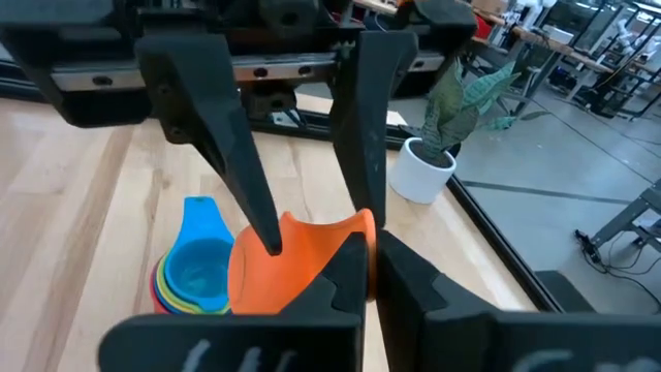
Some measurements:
At what distance from the camera does point x=328, y=44 appear in inches?
about 5.8 inches
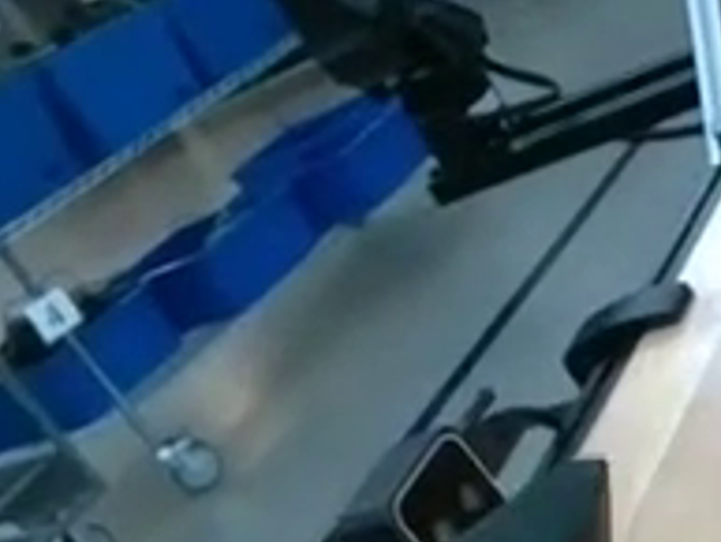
At what distance from the camera does point x=39, y=416 appear in inches?
about 127.0 inches
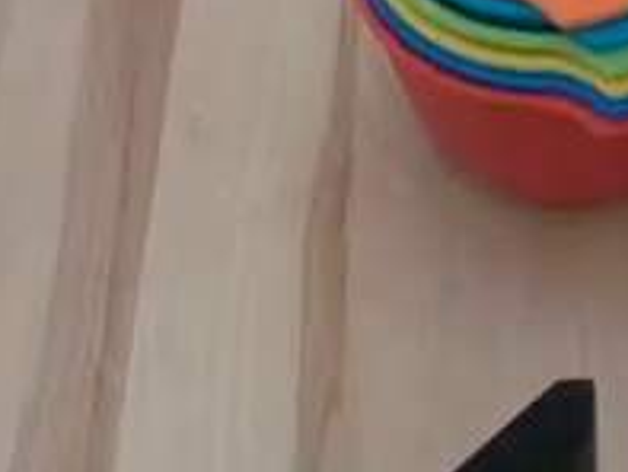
At what distance from the camera does point x=211, y=441 appear in inches?
about 8.9 inches
